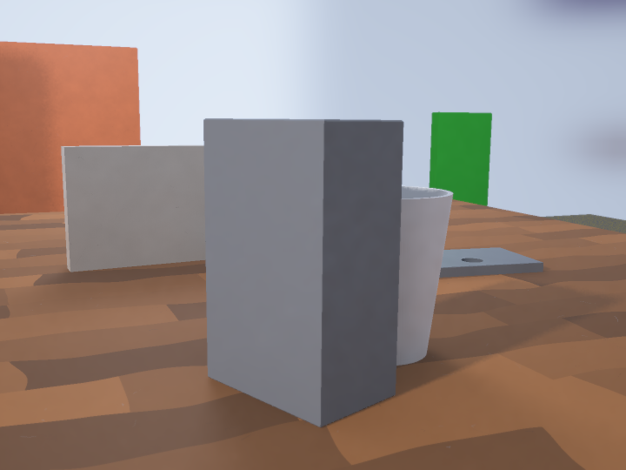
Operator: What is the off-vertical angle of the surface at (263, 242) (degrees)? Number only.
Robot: 0
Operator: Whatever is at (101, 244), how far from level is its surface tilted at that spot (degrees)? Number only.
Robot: 90
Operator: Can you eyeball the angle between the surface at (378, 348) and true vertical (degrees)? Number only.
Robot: 0
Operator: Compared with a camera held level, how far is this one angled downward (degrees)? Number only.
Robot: 10
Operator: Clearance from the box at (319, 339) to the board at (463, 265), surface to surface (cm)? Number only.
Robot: 25
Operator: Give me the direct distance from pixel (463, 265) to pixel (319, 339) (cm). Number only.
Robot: 35
